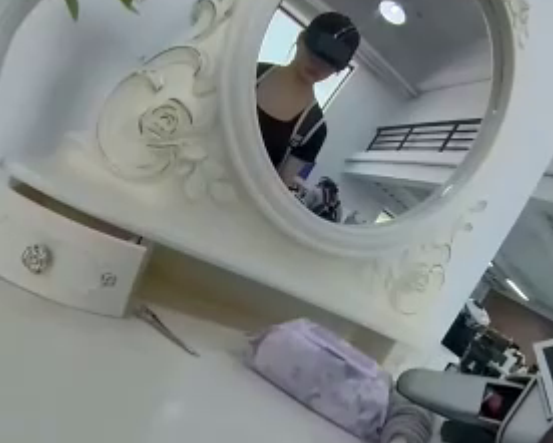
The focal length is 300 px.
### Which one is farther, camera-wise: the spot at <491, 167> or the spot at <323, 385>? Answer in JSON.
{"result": "spot at <491, 167>"}

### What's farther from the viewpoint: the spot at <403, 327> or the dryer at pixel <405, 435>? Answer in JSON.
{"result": "spot at <403, 327>"}

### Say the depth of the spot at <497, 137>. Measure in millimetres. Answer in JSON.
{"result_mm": 521}

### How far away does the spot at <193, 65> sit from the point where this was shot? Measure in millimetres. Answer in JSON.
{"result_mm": 418}

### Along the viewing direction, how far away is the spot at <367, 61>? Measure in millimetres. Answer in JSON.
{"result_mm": 5194}

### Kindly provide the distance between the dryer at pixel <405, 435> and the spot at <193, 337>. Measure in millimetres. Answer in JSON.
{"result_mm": 247}

